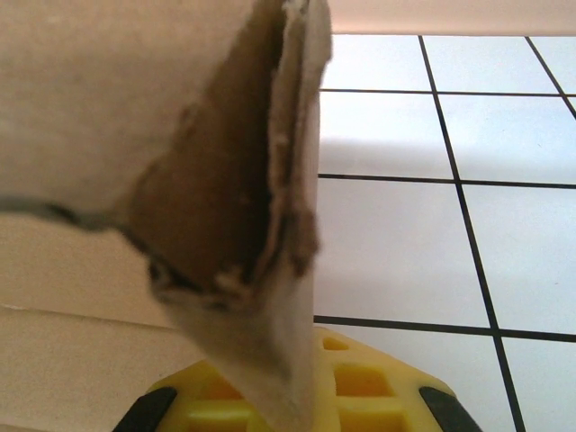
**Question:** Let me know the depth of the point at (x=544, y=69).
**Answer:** 0.304 meters.

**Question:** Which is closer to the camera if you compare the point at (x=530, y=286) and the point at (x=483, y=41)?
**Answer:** The point at (x=530, y=286).

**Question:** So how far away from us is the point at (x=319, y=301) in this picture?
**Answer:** 0.186 meters.

